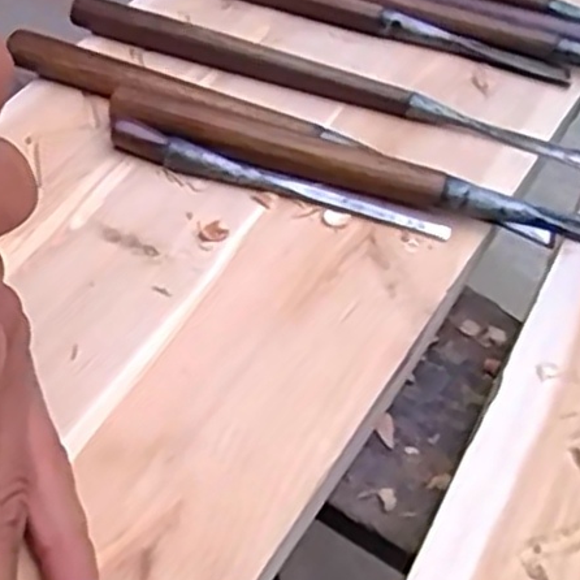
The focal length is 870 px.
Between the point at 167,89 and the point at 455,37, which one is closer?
the point at 167,89

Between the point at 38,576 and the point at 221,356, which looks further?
the point at 221,356

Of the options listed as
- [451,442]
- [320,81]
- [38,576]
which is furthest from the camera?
[320,81]

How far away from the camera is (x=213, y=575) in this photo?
0.256 metres

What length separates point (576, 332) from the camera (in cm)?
32.9

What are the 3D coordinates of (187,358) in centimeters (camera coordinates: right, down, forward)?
(-3.6, 2.4, 30.6)

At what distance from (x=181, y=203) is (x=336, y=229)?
65 millimetres

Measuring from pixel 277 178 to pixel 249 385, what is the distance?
3.99 inches

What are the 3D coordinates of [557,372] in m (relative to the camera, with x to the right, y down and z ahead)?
(0.093, 0.028, 0.316)

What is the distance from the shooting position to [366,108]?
1.369 ft

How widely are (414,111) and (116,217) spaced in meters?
0.158

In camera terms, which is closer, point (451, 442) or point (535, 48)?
point (451, 442)

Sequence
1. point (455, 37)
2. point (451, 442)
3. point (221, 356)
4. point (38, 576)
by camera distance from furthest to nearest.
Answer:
point (455, 37)
point (451, 442)
point (221, 356)
point (38, 576)

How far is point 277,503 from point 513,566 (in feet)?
0.232

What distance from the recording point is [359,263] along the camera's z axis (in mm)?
348

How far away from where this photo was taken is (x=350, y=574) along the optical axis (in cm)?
93.7

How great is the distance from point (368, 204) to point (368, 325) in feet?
0.201

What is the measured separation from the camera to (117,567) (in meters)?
0.252

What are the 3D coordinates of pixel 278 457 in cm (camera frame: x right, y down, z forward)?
(-0.4, 5.4, 28.6)

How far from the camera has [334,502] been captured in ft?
1.142

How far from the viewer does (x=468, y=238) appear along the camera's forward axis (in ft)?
1.210

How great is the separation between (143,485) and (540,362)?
145 millimetres

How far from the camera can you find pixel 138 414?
28.8 centimetres
